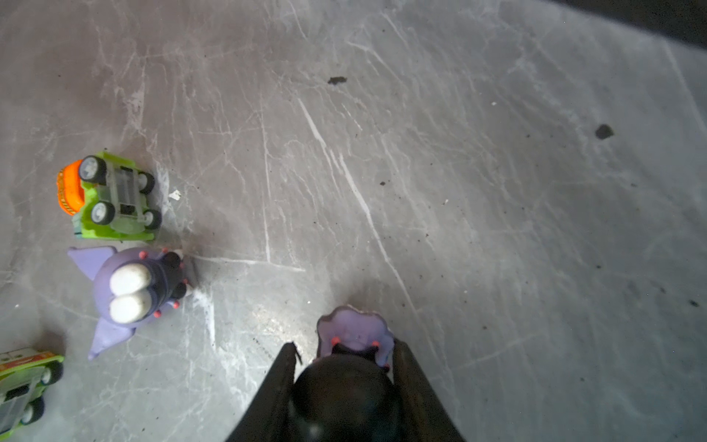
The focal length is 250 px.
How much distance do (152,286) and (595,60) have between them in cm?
22.5

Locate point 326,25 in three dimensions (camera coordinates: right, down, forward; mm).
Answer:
(-11, -104, 146)

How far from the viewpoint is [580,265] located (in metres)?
0.110

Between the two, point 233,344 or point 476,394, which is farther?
point 233,344

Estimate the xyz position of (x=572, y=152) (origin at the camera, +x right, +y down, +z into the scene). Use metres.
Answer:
(0.106, -0.027, 0.116)

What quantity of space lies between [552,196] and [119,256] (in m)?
0.204

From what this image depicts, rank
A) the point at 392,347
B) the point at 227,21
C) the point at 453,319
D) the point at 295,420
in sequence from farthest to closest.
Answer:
1. the point at 227,21
2. the point at 453,319
3. the point at 392,347
4. the point at 295,420

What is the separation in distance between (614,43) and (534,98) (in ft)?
0.142

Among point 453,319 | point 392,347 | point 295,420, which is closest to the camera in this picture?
point 295,420

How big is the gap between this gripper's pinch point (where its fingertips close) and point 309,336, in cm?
3.7

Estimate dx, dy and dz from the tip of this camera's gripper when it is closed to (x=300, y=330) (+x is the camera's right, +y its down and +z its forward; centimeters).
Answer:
(-2.2, 0.6, 3.3)

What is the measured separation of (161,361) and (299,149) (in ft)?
0.440

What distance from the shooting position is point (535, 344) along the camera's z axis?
109mm

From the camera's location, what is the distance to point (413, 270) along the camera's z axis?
122 mm

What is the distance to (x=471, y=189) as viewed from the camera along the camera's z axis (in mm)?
122

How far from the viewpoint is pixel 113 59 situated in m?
0.170

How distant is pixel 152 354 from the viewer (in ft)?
0.457

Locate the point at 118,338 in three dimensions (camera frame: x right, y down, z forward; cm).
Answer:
(-11.1, 5.7, 12.0)

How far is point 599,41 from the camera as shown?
12.0 cm

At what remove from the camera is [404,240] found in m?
0.124

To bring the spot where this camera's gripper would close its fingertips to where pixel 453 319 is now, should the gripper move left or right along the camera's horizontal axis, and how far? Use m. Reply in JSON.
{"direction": "right", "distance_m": 0.052}

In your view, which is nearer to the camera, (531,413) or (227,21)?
(531,413)

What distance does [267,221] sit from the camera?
5.40 inches

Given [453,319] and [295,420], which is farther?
[453,319]

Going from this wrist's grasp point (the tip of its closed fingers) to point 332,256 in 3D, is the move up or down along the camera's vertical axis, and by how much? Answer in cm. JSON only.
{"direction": "up", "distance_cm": 3.0}

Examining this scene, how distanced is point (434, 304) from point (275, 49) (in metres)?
0.161

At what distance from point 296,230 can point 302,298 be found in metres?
0.033
